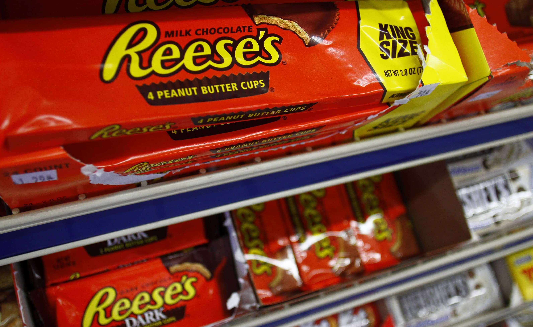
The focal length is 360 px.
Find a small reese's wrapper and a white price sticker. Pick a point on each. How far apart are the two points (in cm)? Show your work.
Small reese's wrapper: at (151, 292), depth ~ 25.8 cm
White price sticker: at (35, 177), depth ~ 16.1 cm
Offset in the image plane ~ 8.7 cm
Depth offset = 25.8 - 16.1 = 9.7 cm
Distance = sqrt(offset in the image plane**2 + depth offset**2) = sqrt(8.7**2 + 9.7**2) = 13.0 cm
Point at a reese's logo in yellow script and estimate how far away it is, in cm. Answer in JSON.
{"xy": [191, 63], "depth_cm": 17.3}
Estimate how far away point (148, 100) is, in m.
0.165
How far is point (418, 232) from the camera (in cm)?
34.1
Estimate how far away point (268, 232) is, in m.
0.306
